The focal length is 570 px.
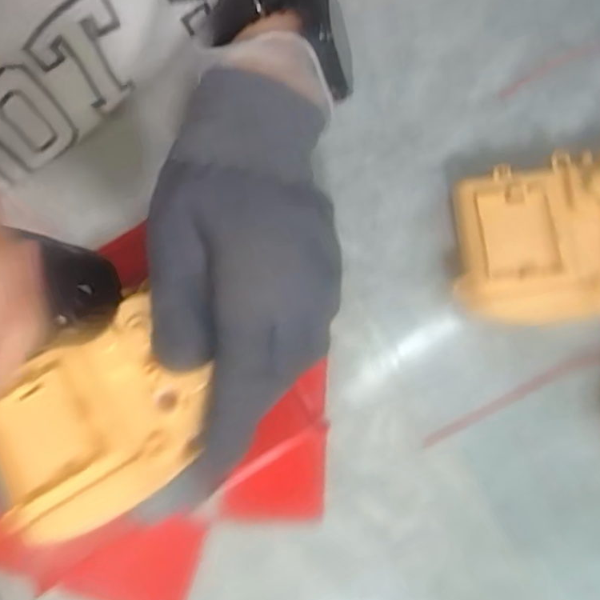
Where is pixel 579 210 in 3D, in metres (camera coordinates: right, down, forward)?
(0.128, -0.041, 0.252)

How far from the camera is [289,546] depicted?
0.27 metres

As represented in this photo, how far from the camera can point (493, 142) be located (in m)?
0.29

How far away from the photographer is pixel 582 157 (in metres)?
0.26

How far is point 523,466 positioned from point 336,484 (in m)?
0.09

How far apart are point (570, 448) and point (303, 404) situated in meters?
0.13

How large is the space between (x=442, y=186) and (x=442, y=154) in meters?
0.02

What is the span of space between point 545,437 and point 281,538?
132mm

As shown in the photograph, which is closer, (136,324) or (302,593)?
(136,324)

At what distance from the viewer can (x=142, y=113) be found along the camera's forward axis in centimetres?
29.6

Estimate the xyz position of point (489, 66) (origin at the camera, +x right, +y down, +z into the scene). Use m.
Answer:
(0.104, -0.128, 0.295)

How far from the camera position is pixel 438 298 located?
0.28 metres

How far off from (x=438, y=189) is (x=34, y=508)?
22.7 cm

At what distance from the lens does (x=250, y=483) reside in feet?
0.90

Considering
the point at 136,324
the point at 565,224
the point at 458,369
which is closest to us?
the point at 136,324

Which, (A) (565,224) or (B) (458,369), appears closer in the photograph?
(A) (565,224)

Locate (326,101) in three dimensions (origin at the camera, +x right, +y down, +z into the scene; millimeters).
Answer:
(11, -87, 238)

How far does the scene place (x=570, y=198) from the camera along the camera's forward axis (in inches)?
9.97

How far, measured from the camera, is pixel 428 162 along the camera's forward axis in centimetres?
28.9

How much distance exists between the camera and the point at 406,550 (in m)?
0.27

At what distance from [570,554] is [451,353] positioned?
103mm

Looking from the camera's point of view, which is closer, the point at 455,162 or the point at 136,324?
the point at 136,324

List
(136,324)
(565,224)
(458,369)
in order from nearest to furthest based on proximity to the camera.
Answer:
(136,324), (565,224), (458,369)
